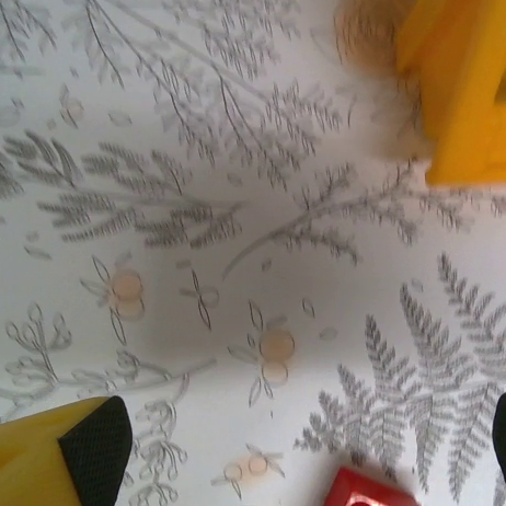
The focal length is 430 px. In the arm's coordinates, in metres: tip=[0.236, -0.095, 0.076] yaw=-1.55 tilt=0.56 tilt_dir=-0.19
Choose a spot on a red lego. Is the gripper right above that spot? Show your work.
Red lego: pixel (370, 503)
Where the gripper would land: (287, 369)
Gap right in the image ≈ 0.026 m
Gap up in the image ≈ -0.042 m
Image right, in the arm's axes = (cos(yaw), sin(yaw)) = (cos(-1.55), sin(-1.55)) = (0.021, -1.000)
Image up, in the arm's axes = (-sin(yaw), cos(yaw)) = (1.000, 0.021)
Move = gap right · image right + gap up · image up = 0.026 · (0.021, -1.000) + (-0.042) · (1.000, 0.021) = (-0.041, -0.027) m
Goal = tip + move = (0.236, -0.095) + (-0.041, -0.027) = (0.195, -0.122) m
Distance to move = √((-0.041)² + (-0.027)²) = 0.049 m
Lined up (within 0.02 m)? 0.049 ≥ 0.02, so no
